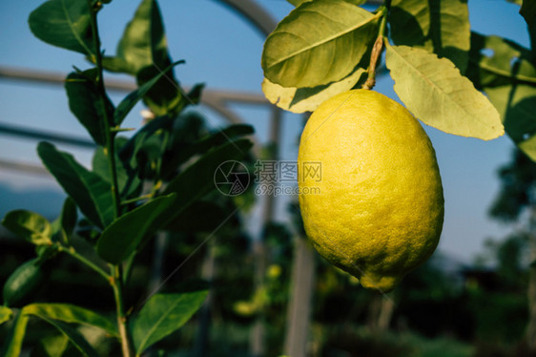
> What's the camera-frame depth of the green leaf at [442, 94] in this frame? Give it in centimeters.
Around 23.7 centimeters.
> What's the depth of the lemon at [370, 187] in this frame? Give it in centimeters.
Around 23.5 centimeters.
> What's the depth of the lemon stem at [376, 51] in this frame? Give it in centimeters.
Around 25.2 centimeters.
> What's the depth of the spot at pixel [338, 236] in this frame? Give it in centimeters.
Around 24.2 centimeters.
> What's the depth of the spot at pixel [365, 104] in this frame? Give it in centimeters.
Around 24.8 centimeters.
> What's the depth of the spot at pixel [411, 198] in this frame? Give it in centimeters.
Around 23.4 centimeters.
